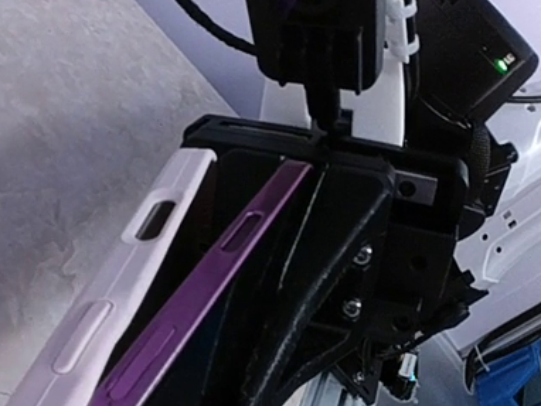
Looking through the camera, pixel x=92, y=268 is about 32.2 cm away.
The z-distance from the camera to pixel x=92, y=238 is 33.9 cm.
Looking through the camera, pixel x=221, y=261 is about 9.6 cm away.
The estimated depth of pixel x=159, y=258 from the camera is 9.4 cm.
